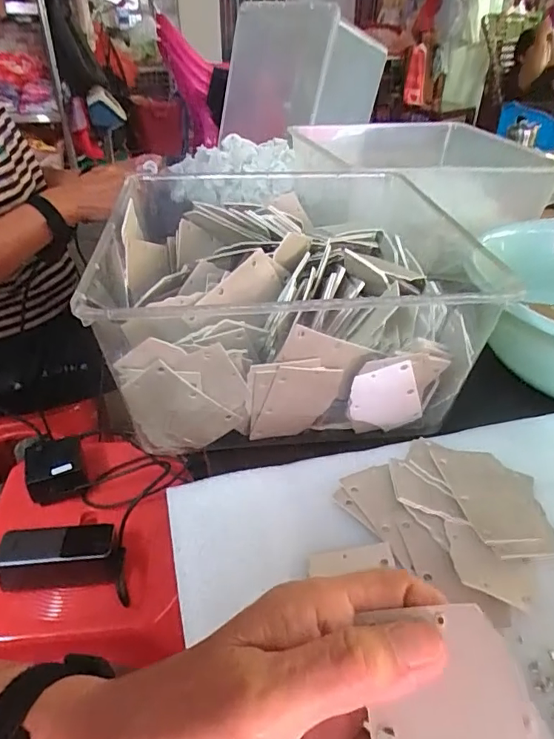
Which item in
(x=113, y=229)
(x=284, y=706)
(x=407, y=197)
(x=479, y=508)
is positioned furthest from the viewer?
(x=407, y=197)

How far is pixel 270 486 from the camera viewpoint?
1.220ft

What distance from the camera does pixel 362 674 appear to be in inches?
5.98

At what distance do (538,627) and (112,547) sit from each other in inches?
18.49

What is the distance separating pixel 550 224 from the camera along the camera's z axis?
1.917 feet

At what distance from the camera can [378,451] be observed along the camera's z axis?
0.396 meters

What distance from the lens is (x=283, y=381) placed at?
1.199 feet

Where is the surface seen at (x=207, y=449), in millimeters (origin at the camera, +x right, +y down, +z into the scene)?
(-56, 65, 408)

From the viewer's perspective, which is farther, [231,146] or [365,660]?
[231,146]

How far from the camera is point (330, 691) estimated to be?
5.91 inches

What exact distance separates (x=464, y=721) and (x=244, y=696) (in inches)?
2.77

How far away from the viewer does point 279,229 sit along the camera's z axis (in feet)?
1.684

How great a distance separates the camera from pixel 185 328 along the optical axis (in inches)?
15.45

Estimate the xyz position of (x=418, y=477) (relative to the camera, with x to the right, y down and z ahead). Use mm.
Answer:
(101, 77, 363)

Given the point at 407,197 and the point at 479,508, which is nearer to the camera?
the point at 479,508

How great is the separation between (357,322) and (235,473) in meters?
0.164

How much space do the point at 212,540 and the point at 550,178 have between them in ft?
1.953

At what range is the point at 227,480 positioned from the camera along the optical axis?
0.376m

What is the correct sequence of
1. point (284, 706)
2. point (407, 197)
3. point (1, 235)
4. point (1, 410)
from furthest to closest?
point (1, 410), point (1, 235), point (407, 197), point (284, 706)

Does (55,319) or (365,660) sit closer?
(365,660)

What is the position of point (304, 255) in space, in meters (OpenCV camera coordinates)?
(0.024, -0.103, 0.457)

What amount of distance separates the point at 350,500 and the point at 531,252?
1.390 feet

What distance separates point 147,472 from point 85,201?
399 mm
